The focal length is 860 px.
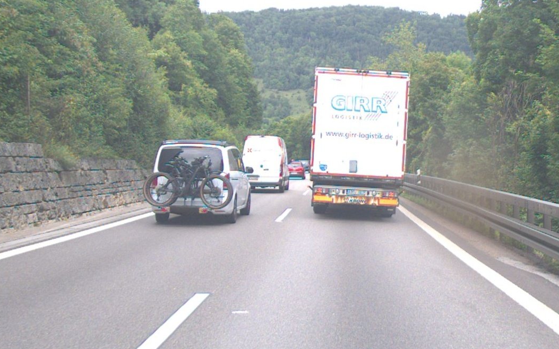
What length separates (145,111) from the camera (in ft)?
100

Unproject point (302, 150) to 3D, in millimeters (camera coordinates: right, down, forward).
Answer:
(615, -601, 22299)

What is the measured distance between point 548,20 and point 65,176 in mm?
18834

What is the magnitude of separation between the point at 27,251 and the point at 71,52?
436 inches

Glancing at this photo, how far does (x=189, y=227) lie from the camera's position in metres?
19.2

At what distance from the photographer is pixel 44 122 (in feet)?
67.1

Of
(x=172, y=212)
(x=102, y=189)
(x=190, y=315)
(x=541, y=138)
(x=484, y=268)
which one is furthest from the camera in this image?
(x=541, y=138)

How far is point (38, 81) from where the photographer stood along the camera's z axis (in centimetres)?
2215

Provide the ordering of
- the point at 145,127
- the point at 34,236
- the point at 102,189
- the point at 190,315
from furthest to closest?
the point at 145,127 → the point at 102,189 → the point at 34,236 → the point at 190,315

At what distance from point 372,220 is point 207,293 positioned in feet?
44.9

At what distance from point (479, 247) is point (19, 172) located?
948 centimetres

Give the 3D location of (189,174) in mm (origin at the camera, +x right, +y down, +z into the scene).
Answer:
(-1906, -6, 18545)

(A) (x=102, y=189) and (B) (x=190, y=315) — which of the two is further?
(A) (x=102, y=189)

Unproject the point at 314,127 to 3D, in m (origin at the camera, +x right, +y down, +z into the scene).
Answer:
(0.91, -1.18, 22.34)

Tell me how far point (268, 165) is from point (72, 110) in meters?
17.0

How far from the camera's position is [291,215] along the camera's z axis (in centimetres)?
2431

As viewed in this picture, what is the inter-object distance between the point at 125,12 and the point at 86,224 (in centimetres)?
1216

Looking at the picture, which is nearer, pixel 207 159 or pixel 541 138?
pixel 207 159

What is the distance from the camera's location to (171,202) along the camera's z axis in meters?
19.1

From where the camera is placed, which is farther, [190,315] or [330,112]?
[330,112]

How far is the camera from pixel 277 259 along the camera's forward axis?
13563 millimetres

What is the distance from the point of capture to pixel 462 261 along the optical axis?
45.1ft

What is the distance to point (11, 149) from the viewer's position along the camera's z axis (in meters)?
18.0
